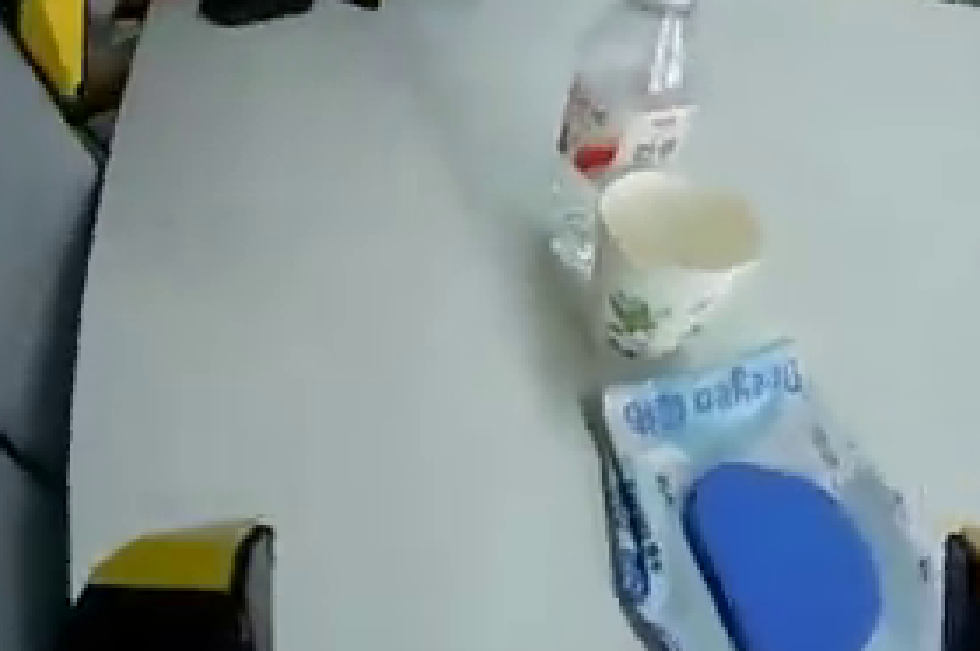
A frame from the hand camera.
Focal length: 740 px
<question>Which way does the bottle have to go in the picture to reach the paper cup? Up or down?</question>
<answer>down</answer>
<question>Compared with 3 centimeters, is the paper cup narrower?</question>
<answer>no</answer>
